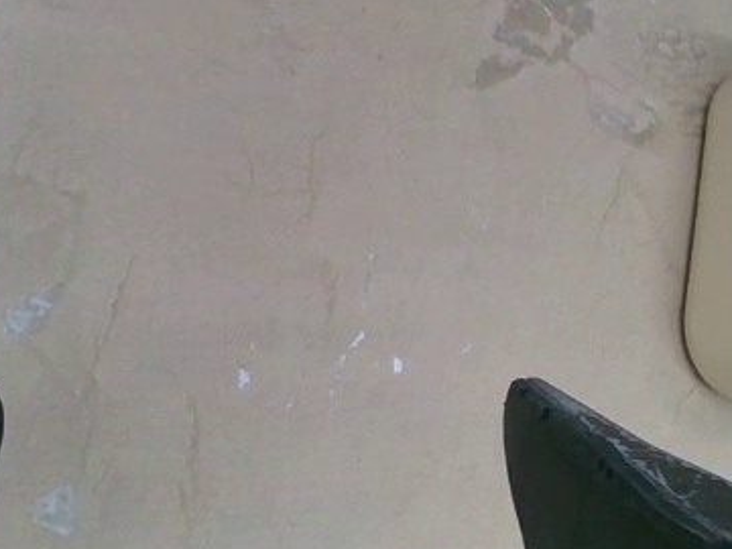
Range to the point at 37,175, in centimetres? 31 centimetres
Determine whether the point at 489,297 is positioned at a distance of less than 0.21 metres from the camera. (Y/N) N
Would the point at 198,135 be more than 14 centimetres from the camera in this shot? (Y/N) Y
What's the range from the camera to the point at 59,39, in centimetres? 32 centimetres
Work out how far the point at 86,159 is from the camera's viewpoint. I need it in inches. 13 inches
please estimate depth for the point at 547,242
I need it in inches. 17 inches
